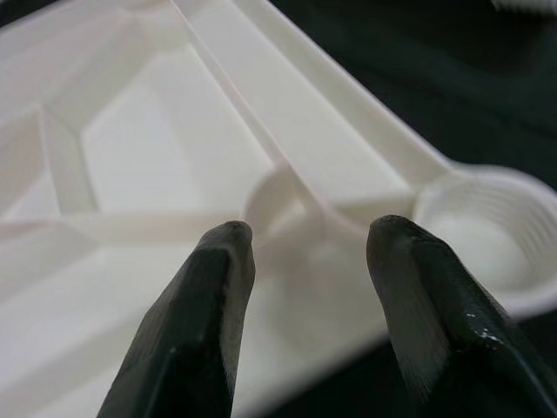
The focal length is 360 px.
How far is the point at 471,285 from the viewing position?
64mm

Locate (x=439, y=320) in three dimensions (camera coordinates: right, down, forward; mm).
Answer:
(27, 19, 61)

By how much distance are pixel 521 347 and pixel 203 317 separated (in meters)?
0.052

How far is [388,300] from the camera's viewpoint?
8.5 centimetres

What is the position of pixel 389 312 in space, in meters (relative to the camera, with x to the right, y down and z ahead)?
(0.026, 0.025, 0.085)

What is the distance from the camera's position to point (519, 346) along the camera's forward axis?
57 mm

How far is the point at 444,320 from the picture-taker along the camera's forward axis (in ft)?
0.199

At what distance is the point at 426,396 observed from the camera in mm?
65

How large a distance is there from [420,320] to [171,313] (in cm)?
4.5

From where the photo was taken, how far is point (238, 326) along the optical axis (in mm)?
75

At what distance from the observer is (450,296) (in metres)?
0.063

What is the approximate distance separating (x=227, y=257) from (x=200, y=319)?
0.64 inches

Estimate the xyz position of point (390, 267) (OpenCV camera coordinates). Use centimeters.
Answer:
(2.5, 1.4, 8.3)

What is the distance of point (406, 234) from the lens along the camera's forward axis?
80 millimetres

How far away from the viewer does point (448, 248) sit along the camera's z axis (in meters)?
0.074
